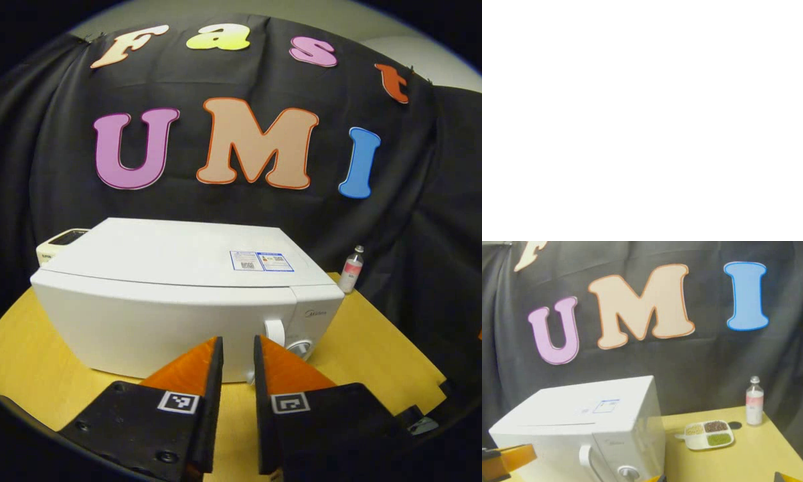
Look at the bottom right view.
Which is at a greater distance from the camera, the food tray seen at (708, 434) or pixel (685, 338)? Checking the food tray seen at (708, 434) against pixel (685, 338), the farther from the camera turns out to be pixel (685, 338).
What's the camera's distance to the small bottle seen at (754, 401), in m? The small bottle seen at (754, 401) has a depth from the camera of 0.566 m.
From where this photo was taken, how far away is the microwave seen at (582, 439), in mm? The microwave seen at (582, 439) sits 351 mm from the camera.
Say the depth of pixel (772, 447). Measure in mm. Pixel (772, 447) has a depth from the camera of 438 mm.
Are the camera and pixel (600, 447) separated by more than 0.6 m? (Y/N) N
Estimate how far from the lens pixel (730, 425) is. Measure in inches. Along the camera's viewing axis, pixel (730, 425) is 24.3 in out.
